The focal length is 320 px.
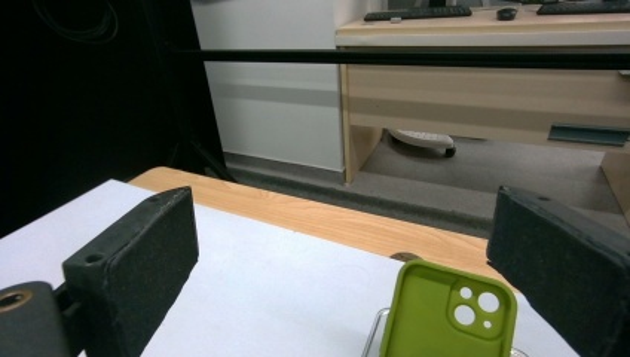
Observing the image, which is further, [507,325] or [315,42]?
[315,42]

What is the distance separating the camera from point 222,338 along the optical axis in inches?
12.21

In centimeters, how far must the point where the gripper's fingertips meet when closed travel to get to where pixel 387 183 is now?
160.6

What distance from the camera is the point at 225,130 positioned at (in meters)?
1.872

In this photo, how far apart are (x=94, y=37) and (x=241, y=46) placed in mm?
583

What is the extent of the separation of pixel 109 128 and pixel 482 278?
150.3 centimetres

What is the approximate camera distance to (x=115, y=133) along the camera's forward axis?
1.358 m

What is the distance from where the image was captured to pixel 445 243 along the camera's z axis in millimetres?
423

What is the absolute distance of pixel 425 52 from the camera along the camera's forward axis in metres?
0.910

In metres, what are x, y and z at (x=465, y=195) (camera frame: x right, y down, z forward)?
(0.723, 0.084, 1.533)

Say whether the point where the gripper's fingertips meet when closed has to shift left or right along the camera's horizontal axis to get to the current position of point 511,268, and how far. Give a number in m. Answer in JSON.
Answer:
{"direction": "right", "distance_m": 0.044}

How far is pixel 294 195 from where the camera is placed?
1.664 meters

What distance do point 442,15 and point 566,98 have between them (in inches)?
22.27

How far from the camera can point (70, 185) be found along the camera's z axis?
1.229 meters

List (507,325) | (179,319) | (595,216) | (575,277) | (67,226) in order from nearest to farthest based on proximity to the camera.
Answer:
(575,277), (507,325), (179,319), (67,226), (595,216)

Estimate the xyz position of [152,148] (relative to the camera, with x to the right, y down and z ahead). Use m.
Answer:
(-0.768, -0.142, 1.525)

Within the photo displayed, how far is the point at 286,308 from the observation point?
0.334 metres

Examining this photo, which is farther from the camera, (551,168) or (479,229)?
(551,168)

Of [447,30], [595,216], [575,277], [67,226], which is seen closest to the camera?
[575,277]

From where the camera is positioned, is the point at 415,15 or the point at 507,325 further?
the point at 415,15

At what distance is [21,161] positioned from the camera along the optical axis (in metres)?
1.081

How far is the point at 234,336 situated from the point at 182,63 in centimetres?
136.4

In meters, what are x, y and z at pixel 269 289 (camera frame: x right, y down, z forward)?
(-0.049, 0.123, 0.357)

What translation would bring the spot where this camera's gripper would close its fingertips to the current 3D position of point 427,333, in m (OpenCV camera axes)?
(0.069, 0.101, 0.108)

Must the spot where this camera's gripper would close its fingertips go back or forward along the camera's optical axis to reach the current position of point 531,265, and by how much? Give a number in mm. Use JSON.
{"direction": "back", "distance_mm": 33}

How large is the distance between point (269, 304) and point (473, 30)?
3.739ft

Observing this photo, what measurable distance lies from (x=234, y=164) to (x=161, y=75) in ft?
2.304
